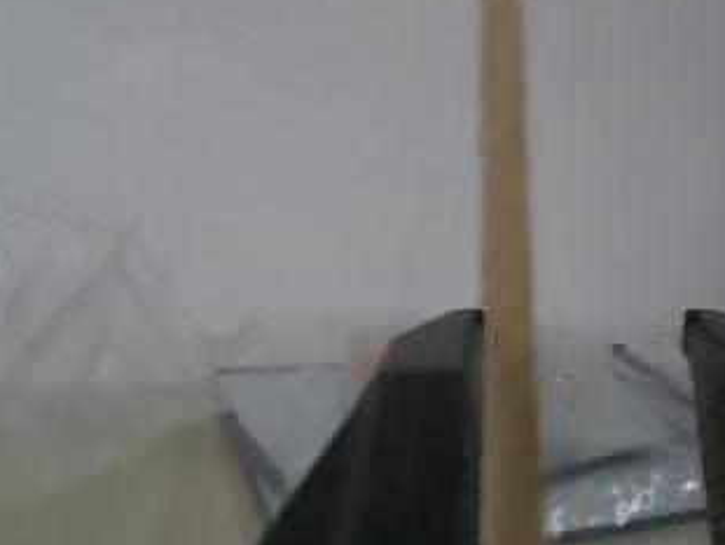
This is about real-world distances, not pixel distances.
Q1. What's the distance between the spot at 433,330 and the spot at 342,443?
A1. 1.7 centimeters

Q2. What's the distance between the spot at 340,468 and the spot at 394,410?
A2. 0.6 centimeters

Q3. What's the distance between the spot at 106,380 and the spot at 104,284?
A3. 4.5 centimeters

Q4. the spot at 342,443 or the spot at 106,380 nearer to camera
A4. the spot at 342,443

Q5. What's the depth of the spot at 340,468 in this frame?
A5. 7.1 centimeters

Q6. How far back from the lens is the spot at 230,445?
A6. 53.4 centimeters

